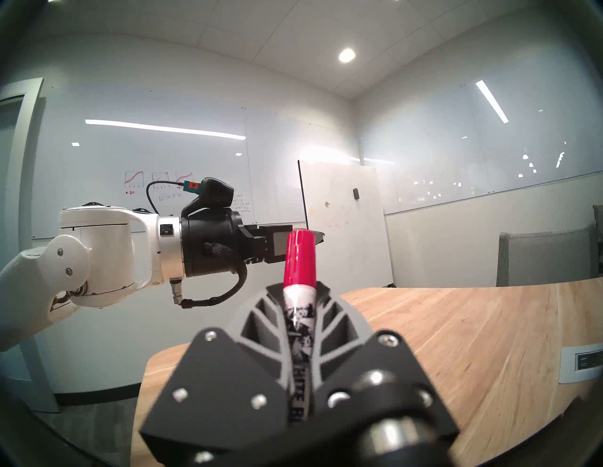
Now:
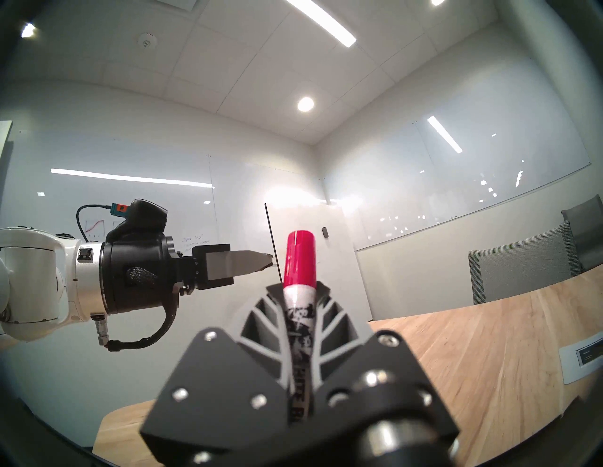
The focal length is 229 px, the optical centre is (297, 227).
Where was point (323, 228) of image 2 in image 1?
[355, 189]
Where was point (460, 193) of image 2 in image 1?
[501, 167]
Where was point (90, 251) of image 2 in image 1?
[170, 226]
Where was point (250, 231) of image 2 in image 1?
[281, 188]
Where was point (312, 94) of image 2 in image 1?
[354, 46]
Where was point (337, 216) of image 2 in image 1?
[370, 178]
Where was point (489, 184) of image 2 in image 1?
[531, 159]
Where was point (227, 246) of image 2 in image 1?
[290, 227]
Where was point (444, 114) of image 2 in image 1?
[494, 80]
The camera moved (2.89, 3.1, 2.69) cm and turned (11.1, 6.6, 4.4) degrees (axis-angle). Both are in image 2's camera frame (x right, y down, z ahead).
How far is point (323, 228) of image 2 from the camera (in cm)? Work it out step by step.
In image 1: (355, 189)
Lens distortion: small
Corrected for the turn = (355, 189) rotated by (-11.1, -6.6, -4.4) degrees = (326, 231)
Shift in x = 326 - 323 = 3 px, too small to triangulate
Estimated depth ≈ 267.8 cm
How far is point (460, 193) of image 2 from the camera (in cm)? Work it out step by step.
In image 1: (501, 167)
Lens distortion: too large to triangulate
Estimated depth ≈ 214.9 cm
